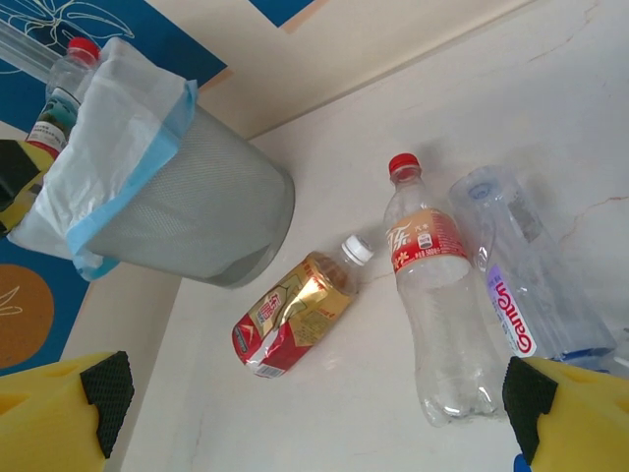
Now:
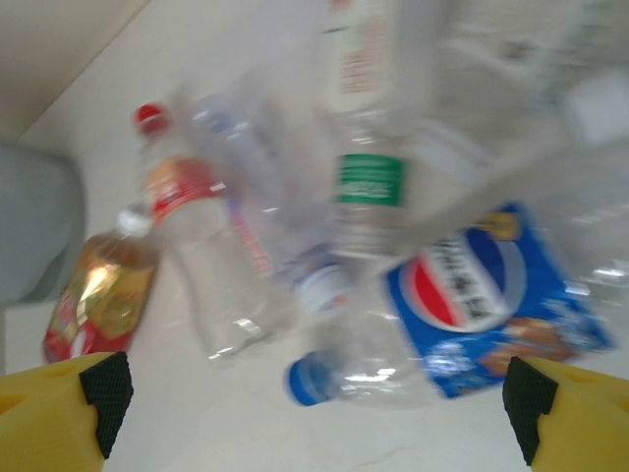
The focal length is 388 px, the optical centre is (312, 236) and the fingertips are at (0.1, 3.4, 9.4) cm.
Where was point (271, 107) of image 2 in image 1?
[540, 190]
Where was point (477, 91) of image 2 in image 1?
out of view
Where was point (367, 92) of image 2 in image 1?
out of view
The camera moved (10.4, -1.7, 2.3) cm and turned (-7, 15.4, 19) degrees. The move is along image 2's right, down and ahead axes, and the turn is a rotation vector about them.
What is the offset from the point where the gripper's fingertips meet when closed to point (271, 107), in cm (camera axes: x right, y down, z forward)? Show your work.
In image 1: (540, 190)
Lens distortion: small
Without the rotation = (540, 190) rotated by (7, -15.4, -19) degrees = (391, 98)
Shift in x = 391 - 271 = 120 px
Pixels from centre = 391 - 312 = 79 px
Depth = (focal length * move right - pixels from centre * move ahead) / shift = (388 * 10.4 - 79 * 2.3) / 120 = (4035.2 - 181.7) / 120 = 3853.5 / 120 = 32.1 cm
Right of the camera = (x - centre x) * depth / focal length = (271 - 312) * 32.1 / 388 = -3.4 cm
Down from the camera = (y - centre y) * depth / focal length = (107 - 236) * 32.1 / 388 = -10.7 cm
Offset = (right, down, depth) - fingertips = (-3.4, -10.7, 32.1) - (0.1, 3.4, 9.4) = (-3.5, -14.1, 22.7) cm
Between the fingers? no
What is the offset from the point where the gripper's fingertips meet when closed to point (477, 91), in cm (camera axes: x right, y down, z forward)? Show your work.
In image 1: out of view, so can't triangulate
Depth ~ 17.2 cm
Right of the camera = (x - centre x) * depth / focal length = (477 - 312) * 17.2 / 388 = 7.3 cm
Down from the camera = (y - centre y) * depth / focal length = (91 - 236) * 17.2 / 388 = -6.4 cm
Offset = (right, down, depth) - fingertips = (7.3, -6.4, 17.2) - (0.1, 3.4, 9.4) = (7.2, -9.8, 7.8) cm
Between the fingers? no
